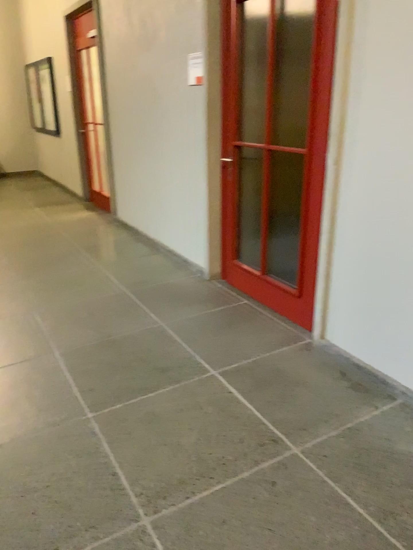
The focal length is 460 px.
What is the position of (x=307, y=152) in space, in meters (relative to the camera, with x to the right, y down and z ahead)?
(0.58, -0.67, 2.62)

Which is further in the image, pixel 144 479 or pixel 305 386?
pixel 305 386

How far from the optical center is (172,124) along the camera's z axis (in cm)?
394

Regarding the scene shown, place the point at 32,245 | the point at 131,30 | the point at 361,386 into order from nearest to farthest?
the point at 361,386, the point at 131,30, the point at 32,245

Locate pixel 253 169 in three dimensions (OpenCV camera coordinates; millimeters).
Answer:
(349, -719, 3316)

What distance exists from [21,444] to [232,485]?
94 centimetres

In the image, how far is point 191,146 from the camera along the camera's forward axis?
3.71 m

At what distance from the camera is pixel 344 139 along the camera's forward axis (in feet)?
7.52

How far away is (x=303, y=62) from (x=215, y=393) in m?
2.98

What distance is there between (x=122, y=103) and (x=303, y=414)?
392cm

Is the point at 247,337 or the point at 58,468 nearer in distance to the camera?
the point at 58,468

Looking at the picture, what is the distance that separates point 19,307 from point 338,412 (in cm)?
233

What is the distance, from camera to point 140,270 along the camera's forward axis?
4008mm

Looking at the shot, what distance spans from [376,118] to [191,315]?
1.70 m

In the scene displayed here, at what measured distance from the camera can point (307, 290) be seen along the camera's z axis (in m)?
2.85

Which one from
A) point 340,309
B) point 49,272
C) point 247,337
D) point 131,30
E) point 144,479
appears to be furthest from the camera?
point 131,30

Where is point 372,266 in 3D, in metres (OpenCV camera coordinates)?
(0.83, -0.01, 2.29)

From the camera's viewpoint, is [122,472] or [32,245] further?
[32,245]

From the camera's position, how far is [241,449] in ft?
6.39

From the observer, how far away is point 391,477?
179 cm

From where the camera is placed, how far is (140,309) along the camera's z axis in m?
3.27

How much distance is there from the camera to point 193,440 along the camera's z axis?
78.7 inches

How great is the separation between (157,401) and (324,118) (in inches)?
67.9
